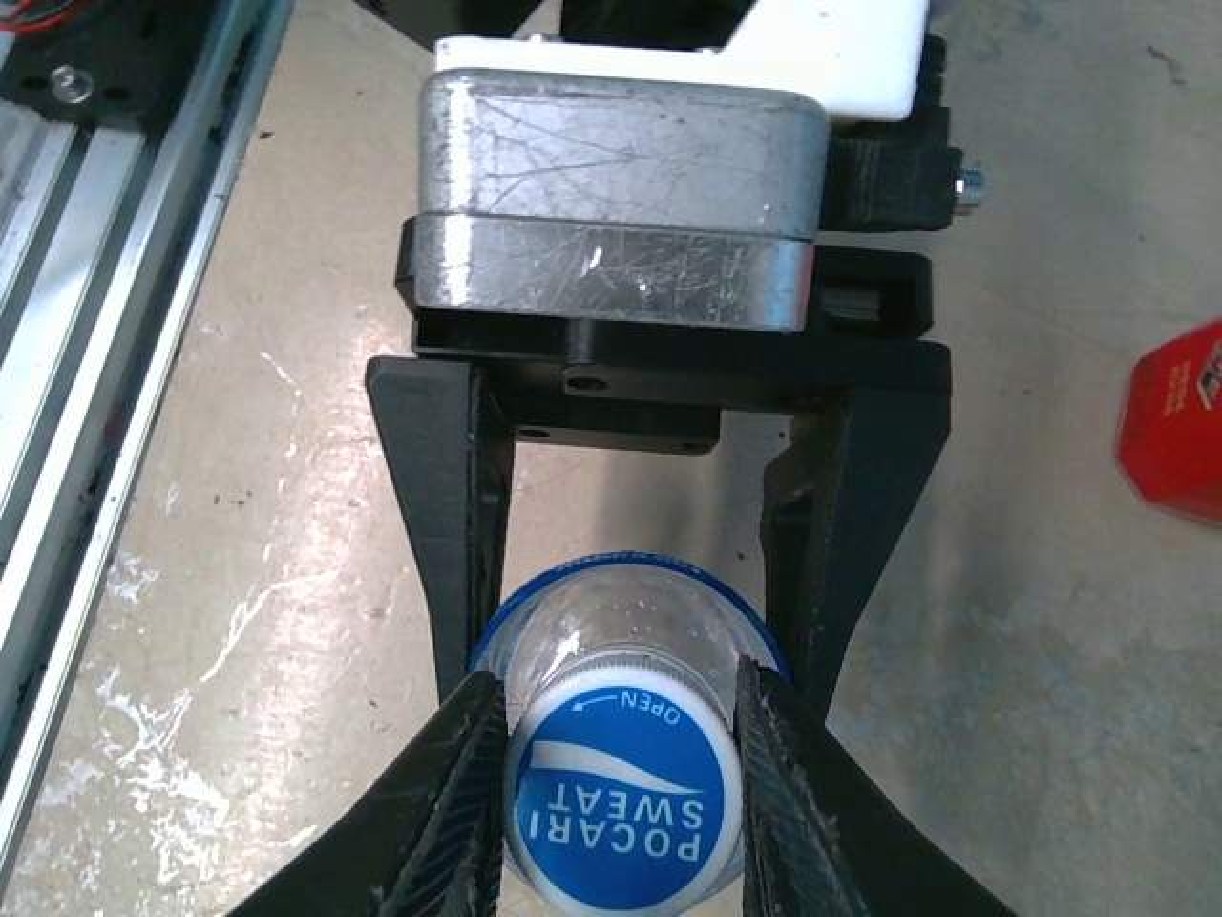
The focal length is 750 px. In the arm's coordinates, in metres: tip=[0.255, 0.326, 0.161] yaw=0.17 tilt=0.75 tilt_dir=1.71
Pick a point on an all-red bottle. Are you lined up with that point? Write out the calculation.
All-red bottle: at (1175, 421)
Where the gripper would land, going straight down: (622, 709)
Offset right in the image ~ 0.179 m
Offset up in the image ~ 0.077 m
Image right, in the arm's axes = (cos(yaw), sin(yaw)) = (cos(0.17), sin(0.17)) = (0.986, 0.169)
Image up, in the arm's axes = (-sin(yaw), cos(yaw)) = (-0.169, 0.986)
Move = offset right * image right + offset up * image up = 0.179 * (0.986, 0.169) + 0.077 * (-0.169, 0.986) = (0.163, 0.106) m
New position = tip + move = (0.255, 0.326) + (0.163, 0.106) = (0.418, 0.432) m
Distance to move = sqrt(0.163**2 + 0.106**2) = 0.194 m
Lined up (within 0.02 m)? 0.194 >= 0.02, so no
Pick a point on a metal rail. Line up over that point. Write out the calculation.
Metal rail: at (115, 230)
Where the gripper would land, going straight down: (622, 709)
Offset right in the image ~ -0.197 m
Offset up in the image ~ 0.171 m
Image right, in the arm's axes = (cos(yaw), sin(yaw)) = (cos(0.17), sin(0.17)) = (0.986, 0.169)
Image up, in the arm's axes = (-sin(yaw), cos(yaw)) = (-0.169, 0.986)
Move = offset right * image right + offset up * image up = -0.197 * (0.986, 0.169) + 0.171 * (-0.169, 0.986) = (-0.223, 0.135) m
New position = tip + move = (0.255, 0.326) + (-0.223, 0.135) = (0.032, 0.461) m
Distance to move = sqrt((-0.223)**2 + 0.135**2) = 0.261 m
Lined up before moving (within 0.02 m)? 0.261 >= 0.02, so no
